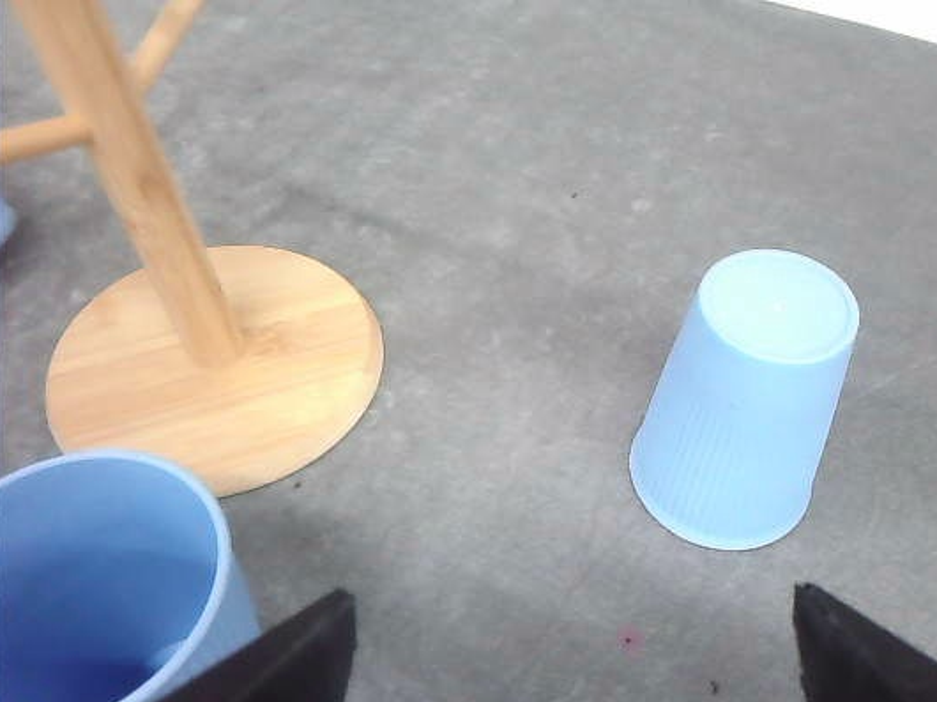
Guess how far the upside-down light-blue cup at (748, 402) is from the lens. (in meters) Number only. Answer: 0.281
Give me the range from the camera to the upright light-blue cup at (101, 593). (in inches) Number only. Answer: 10.4
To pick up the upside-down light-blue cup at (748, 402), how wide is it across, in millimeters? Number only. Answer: 67
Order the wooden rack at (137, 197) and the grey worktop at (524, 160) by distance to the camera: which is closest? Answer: wooden rack
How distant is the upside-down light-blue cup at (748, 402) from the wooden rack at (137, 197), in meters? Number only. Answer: 0.230
